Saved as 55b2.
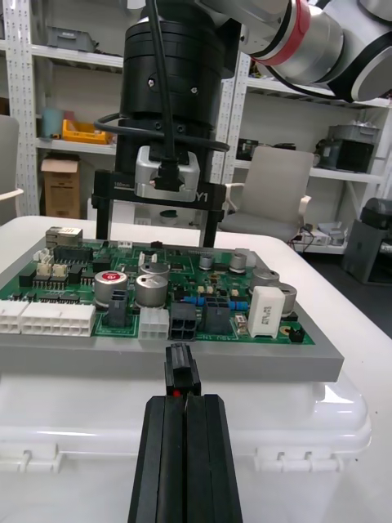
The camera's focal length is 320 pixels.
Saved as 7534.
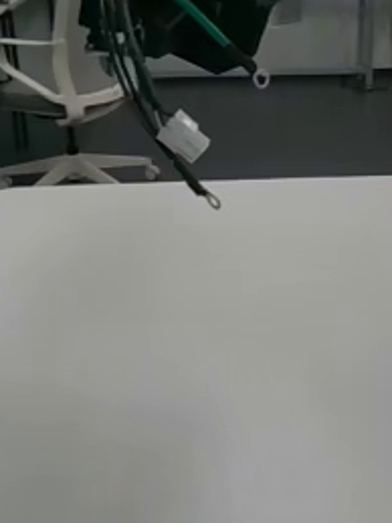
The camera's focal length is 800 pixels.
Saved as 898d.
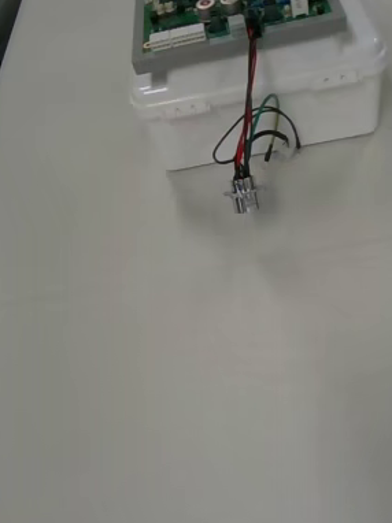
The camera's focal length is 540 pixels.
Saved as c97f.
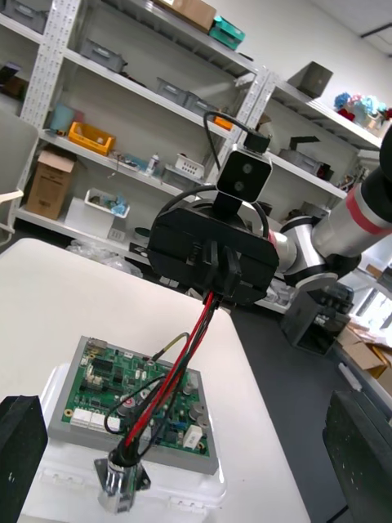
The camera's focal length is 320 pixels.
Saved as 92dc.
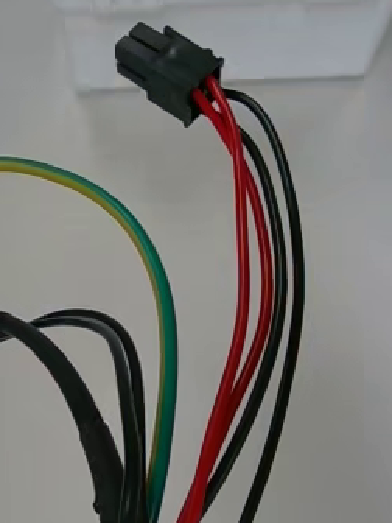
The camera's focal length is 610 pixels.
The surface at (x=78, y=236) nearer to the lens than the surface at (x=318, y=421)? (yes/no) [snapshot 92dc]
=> No
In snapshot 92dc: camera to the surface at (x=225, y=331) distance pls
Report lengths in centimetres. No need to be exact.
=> 41 cm
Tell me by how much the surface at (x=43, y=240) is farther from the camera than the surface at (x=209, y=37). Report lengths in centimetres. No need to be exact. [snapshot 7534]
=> 61 cm
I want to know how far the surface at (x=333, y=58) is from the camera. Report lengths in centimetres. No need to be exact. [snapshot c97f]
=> 265 cm
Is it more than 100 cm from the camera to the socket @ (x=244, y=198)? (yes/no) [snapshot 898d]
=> No
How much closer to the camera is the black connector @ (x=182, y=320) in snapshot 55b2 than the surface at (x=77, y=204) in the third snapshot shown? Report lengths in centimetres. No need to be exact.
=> 47 cm
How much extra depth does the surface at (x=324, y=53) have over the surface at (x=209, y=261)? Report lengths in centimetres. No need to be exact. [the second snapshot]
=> 400 cm
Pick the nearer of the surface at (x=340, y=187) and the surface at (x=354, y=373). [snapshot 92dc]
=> The surface at (x=354, y=373)
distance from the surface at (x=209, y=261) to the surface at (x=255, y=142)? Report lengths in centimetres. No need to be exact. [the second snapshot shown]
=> 310 cm
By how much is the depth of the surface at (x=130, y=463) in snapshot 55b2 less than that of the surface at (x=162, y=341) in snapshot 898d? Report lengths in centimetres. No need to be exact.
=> 32 cm
